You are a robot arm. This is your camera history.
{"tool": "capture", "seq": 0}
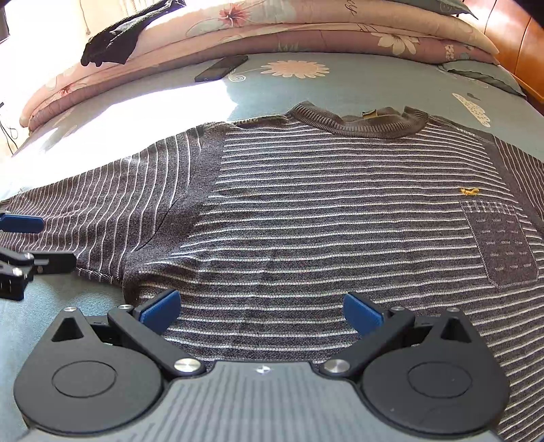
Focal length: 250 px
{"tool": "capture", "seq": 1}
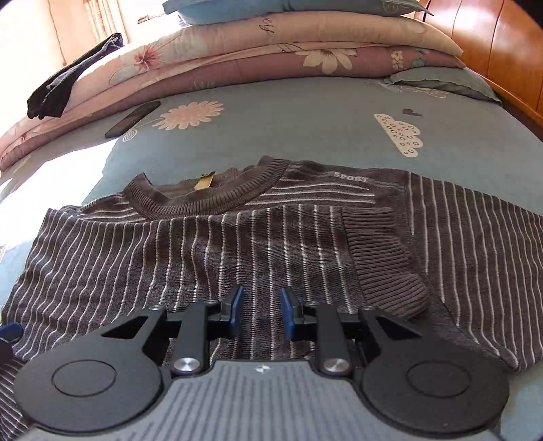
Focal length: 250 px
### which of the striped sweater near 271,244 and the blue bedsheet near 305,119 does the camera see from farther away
The blue bedsheet.

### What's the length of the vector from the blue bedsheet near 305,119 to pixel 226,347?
0.356 m.

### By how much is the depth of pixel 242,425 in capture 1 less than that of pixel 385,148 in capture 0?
0.225 m.

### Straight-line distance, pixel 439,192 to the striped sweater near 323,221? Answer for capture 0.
0.139 m.

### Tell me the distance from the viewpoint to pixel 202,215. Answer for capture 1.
0.237 m.

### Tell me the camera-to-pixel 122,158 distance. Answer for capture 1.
0.379 m.

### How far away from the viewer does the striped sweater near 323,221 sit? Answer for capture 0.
0.218 m.

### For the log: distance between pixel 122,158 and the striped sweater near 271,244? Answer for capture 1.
0.332 m.

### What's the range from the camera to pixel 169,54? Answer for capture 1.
0.511 m.

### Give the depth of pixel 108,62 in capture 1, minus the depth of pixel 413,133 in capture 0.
0.237 m.

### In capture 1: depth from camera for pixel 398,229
0.207 m.

